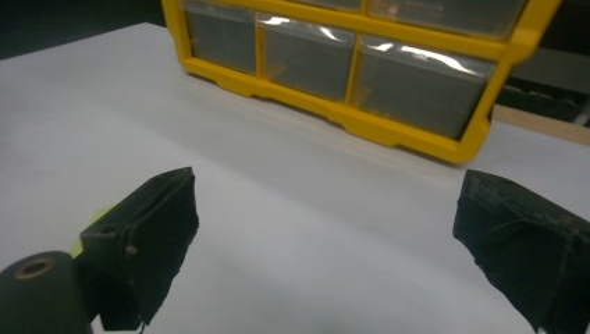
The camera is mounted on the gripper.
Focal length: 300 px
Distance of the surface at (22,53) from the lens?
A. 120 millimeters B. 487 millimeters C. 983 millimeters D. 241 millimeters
B

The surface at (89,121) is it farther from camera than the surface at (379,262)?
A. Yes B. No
A

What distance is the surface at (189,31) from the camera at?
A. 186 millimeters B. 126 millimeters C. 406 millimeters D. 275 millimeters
C

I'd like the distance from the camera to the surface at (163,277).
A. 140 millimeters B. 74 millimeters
B

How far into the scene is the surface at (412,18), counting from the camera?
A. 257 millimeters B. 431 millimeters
A

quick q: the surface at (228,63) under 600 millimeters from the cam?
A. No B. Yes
B

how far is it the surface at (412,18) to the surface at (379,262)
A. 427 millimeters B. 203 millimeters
B

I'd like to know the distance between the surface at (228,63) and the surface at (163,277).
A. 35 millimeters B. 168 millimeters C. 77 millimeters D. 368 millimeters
D

